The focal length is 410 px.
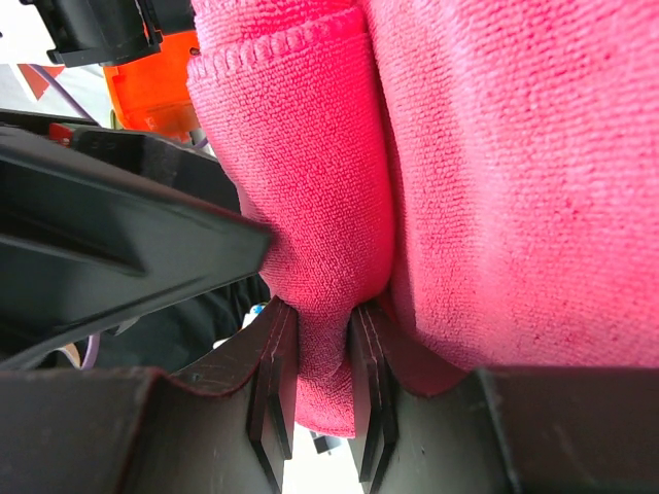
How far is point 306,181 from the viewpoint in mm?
105

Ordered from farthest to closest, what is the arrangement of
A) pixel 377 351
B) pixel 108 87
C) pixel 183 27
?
pixel 108 87, pixel 183 27, pixel 377 351

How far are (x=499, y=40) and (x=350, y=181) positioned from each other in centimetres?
4.8

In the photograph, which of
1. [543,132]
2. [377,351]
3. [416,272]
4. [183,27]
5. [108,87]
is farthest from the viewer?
[108,87]

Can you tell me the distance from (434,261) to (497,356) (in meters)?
0.027

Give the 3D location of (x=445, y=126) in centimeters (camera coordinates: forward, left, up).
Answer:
(8.8, -2.6, 2.6)

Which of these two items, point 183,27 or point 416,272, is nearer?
point 416,272

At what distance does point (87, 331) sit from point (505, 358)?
4.37 inches

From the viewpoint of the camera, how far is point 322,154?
4.02 inches

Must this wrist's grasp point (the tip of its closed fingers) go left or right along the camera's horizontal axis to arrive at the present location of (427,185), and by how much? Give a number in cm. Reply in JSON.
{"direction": "right", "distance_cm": 2.7}

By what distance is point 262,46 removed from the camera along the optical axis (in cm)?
9.0

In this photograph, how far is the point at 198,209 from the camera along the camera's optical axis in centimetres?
10.5

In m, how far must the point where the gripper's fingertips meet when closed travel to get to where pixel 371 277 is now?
0.033

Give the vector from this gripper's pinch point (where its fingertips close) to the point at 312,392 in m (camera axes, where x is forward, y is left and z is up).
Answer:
(-0.014, 0.002, -0.030)

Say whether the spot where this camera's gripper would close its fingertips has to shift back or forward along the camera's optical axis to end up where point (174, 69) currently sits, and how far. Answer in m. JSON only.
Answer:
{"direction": "forward", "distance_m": 0.968}

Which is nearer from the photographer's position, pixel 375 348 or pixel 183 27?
pixel 375 348

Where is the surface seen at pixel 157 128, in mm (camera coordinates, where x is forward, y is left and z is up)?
(1230, 519, 359)

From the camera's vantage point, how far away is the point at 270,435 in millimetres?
78

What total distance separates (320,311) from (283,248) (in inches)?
0.86

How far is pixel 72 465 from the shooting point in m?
0.028

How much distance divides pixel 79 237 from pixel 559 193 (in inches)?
4.48

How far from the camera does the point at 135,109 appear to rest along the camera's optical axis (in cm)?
110.6

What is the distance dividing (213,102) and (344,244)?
5.0cm

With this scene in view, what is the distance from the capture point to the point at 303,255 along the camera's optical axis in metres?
0.115

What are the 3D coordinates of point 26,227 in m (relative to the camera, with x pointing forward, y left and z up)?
(0.106, 0.079, 0.005)

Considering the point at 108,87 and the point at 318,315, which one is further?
the point at 108,87

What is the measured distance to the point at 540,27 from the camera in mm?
63
